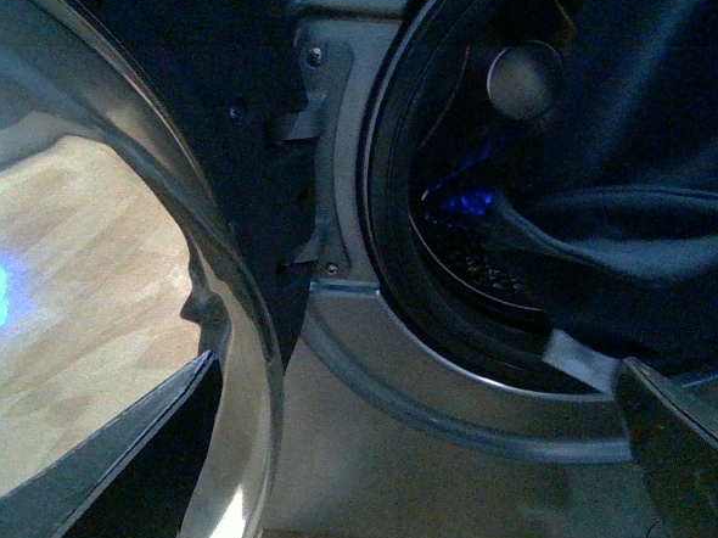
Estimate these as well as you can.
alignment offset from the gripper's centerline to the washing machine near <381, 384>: 0.1 in right, 9.3 in down.
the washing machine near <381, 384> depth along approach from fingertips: 10.1 in.
